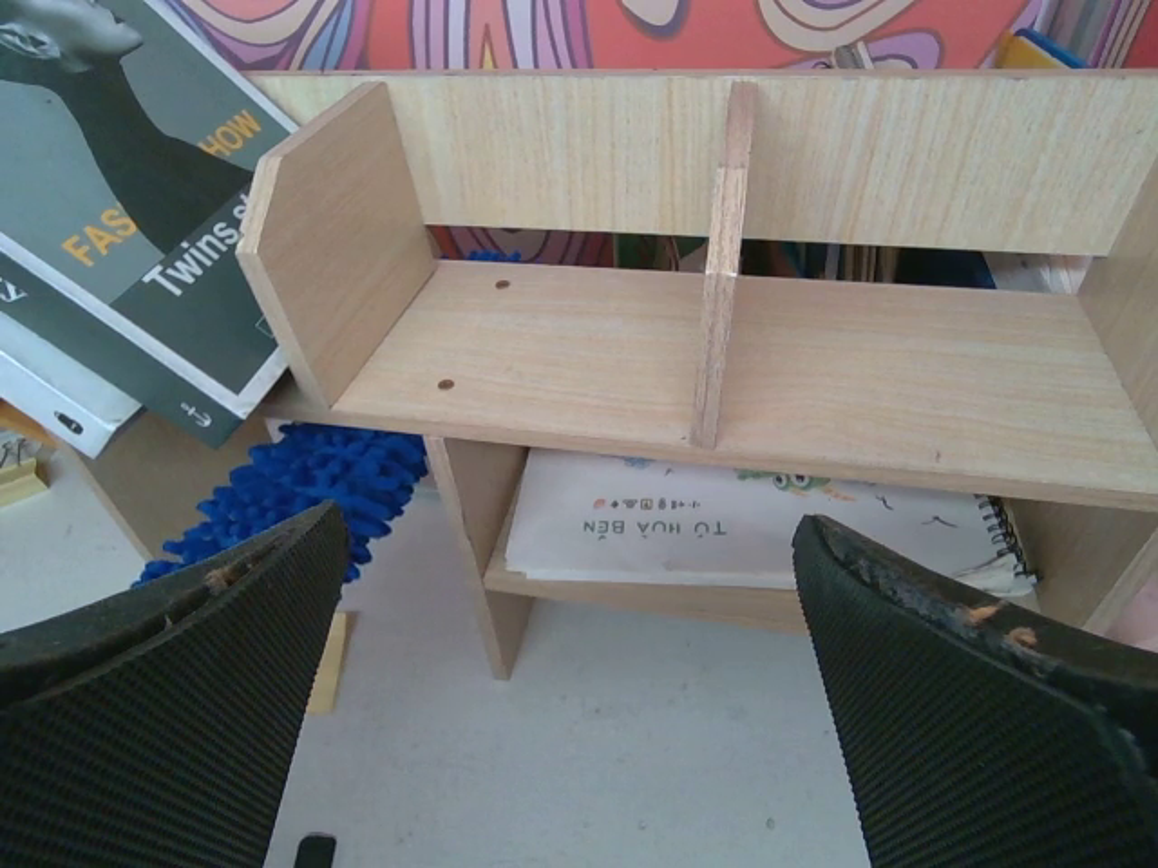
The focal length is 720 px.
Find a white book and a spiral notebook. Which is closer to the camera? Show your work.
White book: pixel (49, 387), depth ≈ 30.3 cm
Spiral notebook: pixel (597, 516), depth ≈ 43.7 cm
Depths: 30.3 < 43.7
Closer: white book
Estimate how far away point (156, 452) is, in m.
0.491
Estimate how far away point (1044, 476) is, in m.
0.290
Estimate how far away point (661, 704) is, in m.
0.491
